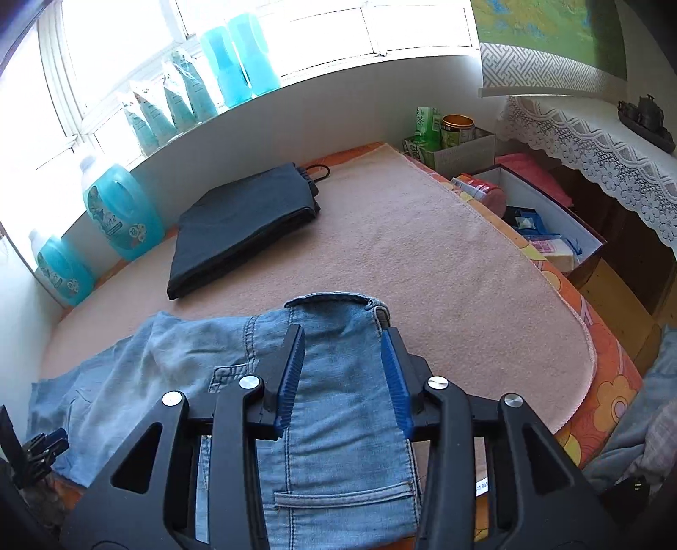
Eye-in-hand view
Q1. is the blanket near 444,262 nearer to camera compared to the jeans near 334,406
Write 1 for yes and 0 for no.
A1. 0

Q2. Please compare the spot at pixel 157,261 and the spot at pixel 353,437 and say which is nearer to the camera. Answer in a sentence.
A2. Between the spot at pixel 157,261 and the spot at pixel 353,437, the one more in the foreground is the spot at pixel 353,437.

Q3. Check which of the spot at pixel 402,137 and the spot at pixel 420,454 is farther from the camera. Answer in a sentence.
A3. Of the spot at pixel 402,137 and the spot at pixel 420,454, the more distant from the viewpoint is the spot at pixel 402,137.

Q4. How far does the blanket near 444,262 sit from the jeans near 334,406? Answer in a sentence.
A4. The Euclidean distance from the jeans near 334,406 to the blanket near 444,262 measures 6.9 inches.

Q5. Quick one: depth of the spot at pixel 556,347? Answer in a sentence.
A5. Relative to the camera, the spot at pixel 556,347 sits at a depth of 6.1 inches.

Q6. What's the length of the vector from the spot at pixel 134,211 to the spot at pixel 402,137? Answer in a sentence.
A6. The distance from the spot at pixel 134,211 to the spot at pixel 402,137 is 24.6 inches.

Q7. So how far away from us is the spot at pixel 199,298 in this picture? Answer in a sentence.
A7. In this image, the depth of the spot at pixel 199,298 is roughly 12.2 inches.

Q8. The spot at pixel 199,298 and the spot at pixel 157,261: distance? Answer in a sentence.
A8. As the crow flies, the spot at pixel 199,298 to the spot at pixel 157,261 is 8.5 inches.

